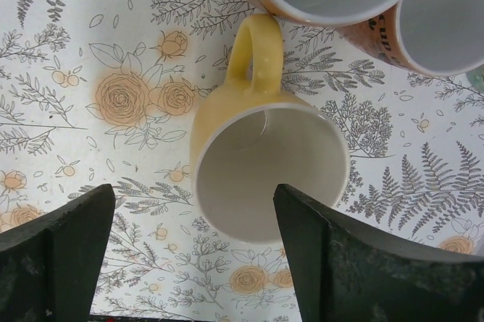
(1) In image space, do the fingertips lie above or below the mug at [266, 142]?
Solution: Below.
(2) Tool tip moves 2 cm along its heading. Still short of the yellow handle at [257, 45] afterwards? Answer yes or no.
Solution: Yes.
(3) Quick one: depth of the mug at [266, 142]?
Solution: Approximately 24.9 cm.
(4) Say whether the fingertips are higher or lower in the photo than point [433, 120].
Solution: Lower.
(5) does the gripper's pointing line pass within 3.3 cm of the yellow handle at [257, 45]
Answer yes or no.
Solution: No.
